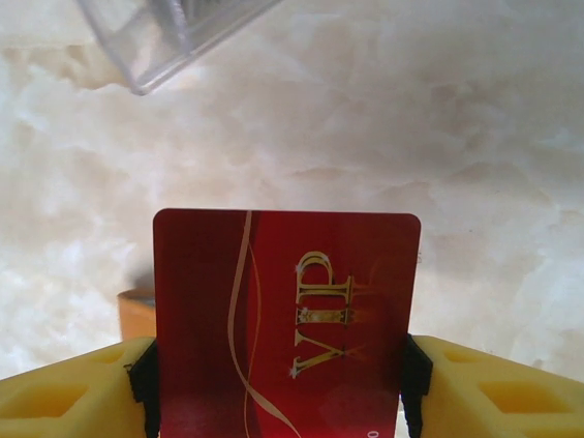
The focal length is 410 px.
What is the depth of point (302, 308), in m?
0.08
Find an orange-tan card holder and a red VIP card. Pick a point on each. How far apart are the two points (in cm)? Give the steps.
Orange-tan card holder: pixel (135, 316), depth ≈ 18.0 cm
Red VIP card: pixel (287, 328), depth ≈ 8.4 cm
Offset in the image plane ≈ 7.0 cm
Depth offset = 18.0 - 8.4 = 9.6 cm
Distance = sqrt(offset in the image plane^2 + depth offset^2) = sqrt(7.0^2 + 9.6^2) = 11.9 cm
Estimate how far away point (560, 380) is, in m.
0.07
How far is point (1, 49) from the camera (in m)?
0.20
